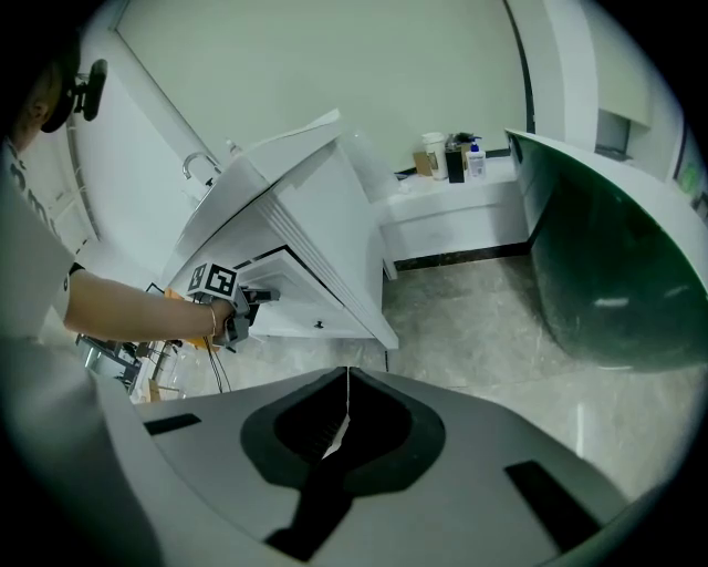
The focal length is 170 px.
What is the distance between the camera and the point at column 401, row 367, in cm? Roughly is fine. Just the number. 66
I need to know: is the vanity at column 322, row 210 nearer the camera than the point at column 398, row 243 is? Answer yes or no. yes
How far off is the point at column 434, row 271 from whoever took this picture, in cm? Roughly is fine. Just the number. 85
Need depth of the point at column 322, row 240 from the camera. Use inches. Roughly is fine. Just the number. 11
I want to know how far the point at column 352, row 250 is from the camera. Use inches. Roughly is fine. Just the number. 18
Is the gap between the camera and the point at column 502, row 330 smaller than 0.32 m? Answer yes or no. no
